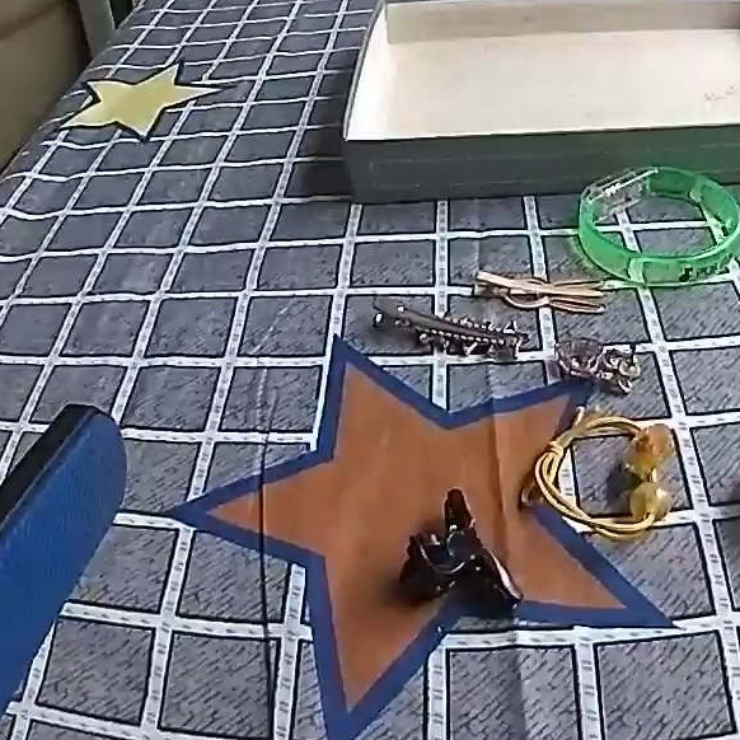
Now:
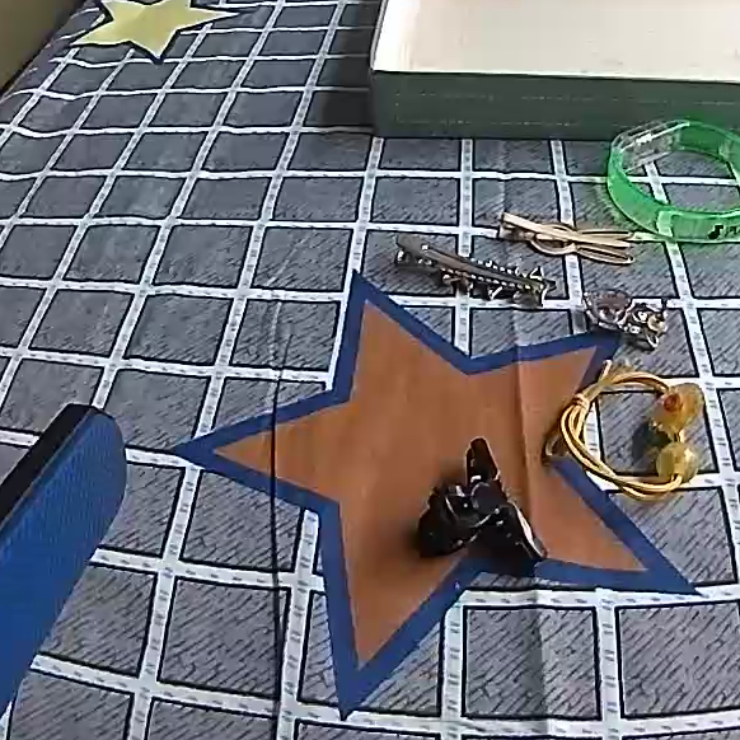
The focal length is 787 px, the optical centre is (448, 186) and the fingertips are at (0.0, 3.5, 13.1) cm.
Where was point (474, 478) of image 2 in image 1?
[450, 527]
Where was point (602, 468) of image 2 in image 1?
[576, 512]
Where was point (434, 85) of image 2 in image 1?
[407, 150]
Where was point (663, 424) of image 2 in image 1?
[635, 465]
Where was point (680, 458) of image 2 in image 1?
[653, 497]
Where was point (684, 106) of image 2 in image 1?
[654, 152]
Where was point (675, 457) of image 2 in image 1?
[648, 496]
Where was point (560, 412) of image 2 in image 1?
[534, 460]
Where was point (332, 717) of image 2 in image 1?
out of view
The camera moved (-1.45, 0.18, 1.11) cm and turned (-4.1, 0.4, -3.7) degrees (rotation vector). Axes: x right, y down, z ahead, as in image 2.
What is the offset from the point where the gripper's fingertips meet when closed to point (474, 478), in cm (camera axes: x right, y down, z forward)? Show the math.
In image 1: (450, 527)
Lens distortion: significant, but it mostly cancels in the depth
With the camera's turn undone = (450, 527) rotated by (4.1, -0.4, 3.7) degrees = (425, 461)
Parallax in x = 425 − 474 = -49 px
Pixels from centre = 425 − 448 = -23 px
Depth = (focal length × move right − pixels from centre × move ahead) / parallax = (787 × (-1.45) − (-23) × 1.11) / (-49) = (-1141.15 − (-25.53)) / (-49) = -1115.62 / (-49) = 22.8 cm
Right of the camera ≈ 0.8 cm
Down from the camera ≈ 8.9 cm
From the fingertips = (right, down, depth) − fingertips = (0.8, 8.9, 22.8) − (0.0, 3.5, 13.1) = (0.8, 5.4, 9.7) cm
Would closing now pinch that exact spot? no
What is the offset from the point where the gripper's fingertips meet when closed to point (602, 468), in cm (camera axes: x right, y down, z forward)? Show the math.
In image 1: (576, 512)
Lens distortion: significant, but it mostly cancels in the depth
With the camera's turn undone = (576, 512) rotated by (4.1, -0.4, 3.7) degrees = (548, 455)
Parallax in x = 548 − 602 = -54 px
Pixels from centre = 548 − 448 = 100 px
Depth = (focal length × move right − pixels from centre × move ahead) / parallax = (787 × (-1.45) − 100 × 1.11) / (-54) = (-1141.15 − 111) / (-54) = -1252.15 / (-54) = 23.2 cm
Right of the camera ≈ 4.8 cm
Down from the camera ≈ 8.8 cm
From the fingertips = (right, down, depth) − fingertips = (4.8, 8.8, 23.2) − (0.0, 3.5, 13.1) = (4.8, 5.3, 10.1) cm
Would closing now pinch that exact spot? no
